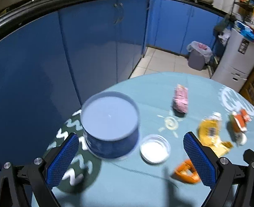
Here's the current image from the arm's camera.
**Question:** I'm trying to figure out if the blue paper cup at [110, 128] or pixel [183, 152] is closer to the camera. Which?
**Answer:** The blue paper cup at [110, 128]

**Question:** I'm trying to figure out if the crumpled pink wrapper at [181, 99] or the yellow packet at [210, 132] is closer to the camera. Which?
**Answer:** The yellow packet

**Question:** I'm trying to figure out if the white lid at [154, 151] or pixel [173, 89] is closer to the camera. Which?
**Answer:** The white lid at [154, 151]

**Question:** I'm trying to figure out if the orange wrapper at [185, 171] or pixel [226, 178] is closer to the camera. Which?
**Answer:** Pixel [226, 178]

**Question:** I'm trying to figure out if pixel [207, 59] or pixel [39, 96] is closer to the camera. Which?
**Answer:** Pixel [39, 96]

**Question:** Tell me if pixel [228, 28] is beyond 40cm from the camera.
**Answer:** Yes

